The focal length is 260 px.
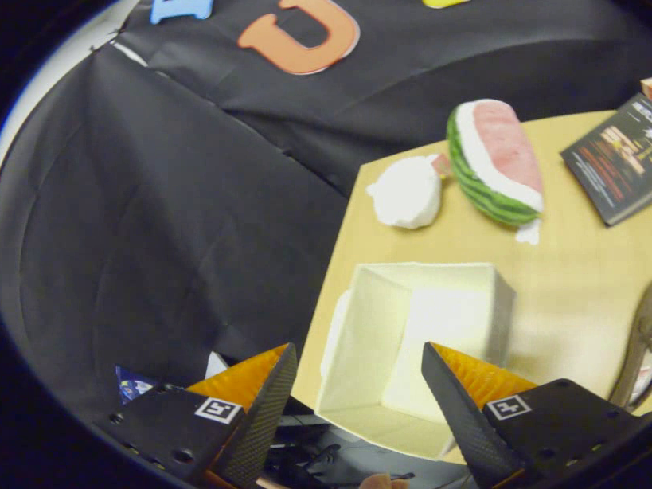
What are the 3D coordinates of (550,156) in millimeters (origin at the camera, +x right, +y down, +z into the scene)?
(431, -197, 326)

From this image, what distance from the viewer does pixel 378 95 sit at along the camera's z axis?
1.936 feet

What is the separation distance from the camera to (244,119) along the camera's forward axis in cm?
83.4

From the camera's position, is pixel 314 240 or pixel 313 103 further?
pixel 314 240

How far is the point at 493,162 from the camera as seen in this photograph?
301 mm

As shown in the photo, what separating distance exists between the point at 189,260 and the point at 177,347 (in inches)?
18.63

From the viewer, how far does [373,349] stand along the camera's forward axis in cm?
36.5

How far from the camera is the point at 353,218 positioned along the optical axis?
707mm

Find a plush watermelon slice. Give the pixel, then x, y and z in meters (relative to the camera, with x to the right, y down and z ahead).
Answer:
[495,162], at (0.246, -0.140, 0.300)

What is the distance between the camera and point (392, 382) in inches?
14.97

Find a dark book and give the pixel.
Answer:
(628,158)

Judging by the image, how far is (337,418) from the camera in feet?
0.95

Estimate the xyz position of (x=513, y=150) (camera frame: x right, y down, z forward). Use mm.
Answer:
(281, -166, 288)

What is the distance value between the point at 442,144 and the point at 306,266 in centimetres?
79.3

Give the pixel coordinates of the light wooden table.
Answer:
(582, 293)

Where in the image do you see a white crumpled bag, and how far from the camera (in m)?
(407, 192), 0.446 m

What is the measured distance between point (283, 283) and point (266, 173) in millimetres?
528

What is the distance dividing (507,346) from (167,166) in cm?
109.3

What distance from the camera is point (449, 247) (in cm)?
44.2

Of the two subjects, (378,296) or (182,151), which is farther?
(182,151)

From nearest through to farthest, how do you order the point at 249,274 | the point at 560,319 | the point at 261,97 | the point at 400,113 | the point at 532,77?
the point at 560,319, the point at 532,77, the point at 400,113, the point at 261,97, the point at 249,274
